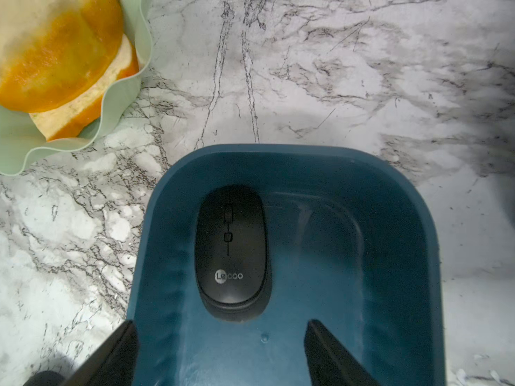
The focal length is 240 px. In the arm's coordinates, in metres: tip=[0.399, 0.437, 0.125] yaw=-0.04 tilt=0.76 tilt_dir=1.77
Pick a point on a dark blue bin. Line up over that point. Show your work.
Dark blue bin: pixel (354, 252)
Going straight down, the gripper lands at: (249, 312)
Gap right in the picture ≈ 0.079 m
Gap up in the picture ≈ 0.040 m
Picture right, in the arm's axes = (cos(yaw), sin(yaw)) = (cos(-0.04), sin(-0.04)) = (0.999, -0.040)
Picture up, in the arm's axes = (-sin(yaw), cos(yaw)) = (0.040, 0.999)
Move = gap right × picture right + gap up × picture up = 0.079 × (0.999, -0.040) + 0.040 × (0.040, 0.999) = (0.081, 0.037) m
New position = tip + move = (0.399, 0.437) + (0.081, 0.037) = (0.480, 0.474) m
Distance to move = √(0.081² + 0.037²) = 0.089 m
Lined up already (within 0.02 m)? 0.089 ≥ 0.02, so no
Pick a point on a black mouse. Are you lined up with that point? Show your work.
Black mouse: pixel (232, 270)
Going straight down, the gripper lands at: (249, 312)
Gap right in the picture ≈ -0.010 m
Gap up in the picture ≈ 0.027 m
Picture right, in the arm's axes = (cos(yaw), sin(yaw)) = (cos(-0.04), sin(-0.04)) = (0.999, -0.040)
Picture up, in the arm's axes = (-sin(yaw), cos(yaw)) = (0.040, 0.999)
Move = gap right × picture right + gap up × picture up = -0.010 × (0.999, -0.040) + 0.027 × (0.040, 0.999) = (-0.009, 0.027) m
New position = tip + move = (0.399, 0.437) + (-0.009, 0.027) = (0.390, 0.464) m
Distance to move = √((-0.009)² + 0.027²) = 0.028 m
Lined up (within 0.02 m)? 0.028 ≥ 0.02, so no
